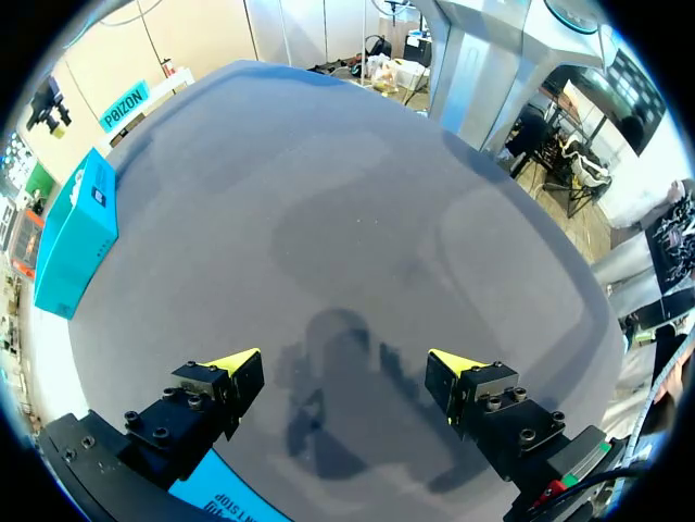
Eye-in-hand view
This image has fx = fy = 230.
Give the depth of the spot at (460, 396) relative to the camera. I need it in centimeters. Close to 7.1 cm.
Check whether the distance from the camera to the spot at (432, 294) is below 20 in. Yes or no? Yes
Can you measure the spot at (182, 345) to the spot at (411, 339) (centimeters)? I'd say 28.6 cm.
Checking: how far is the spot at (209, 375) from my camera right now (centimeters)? Close to 6.7 cm.
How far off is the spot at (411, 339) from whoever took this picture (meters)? 0.238 m.
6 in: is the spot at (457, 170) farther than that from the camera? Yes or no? Yes
